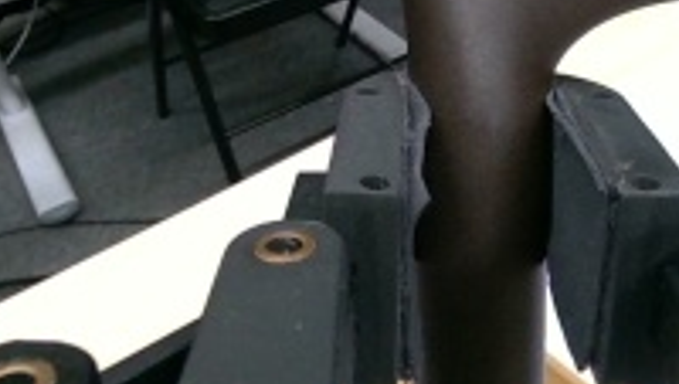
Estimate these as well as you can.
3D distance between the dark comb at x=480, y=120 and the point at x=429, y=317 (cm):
2.9
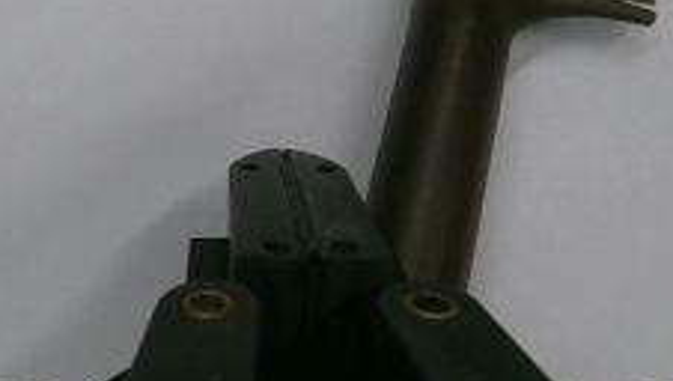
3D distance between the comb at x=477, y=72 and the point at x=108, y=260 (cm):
6.8
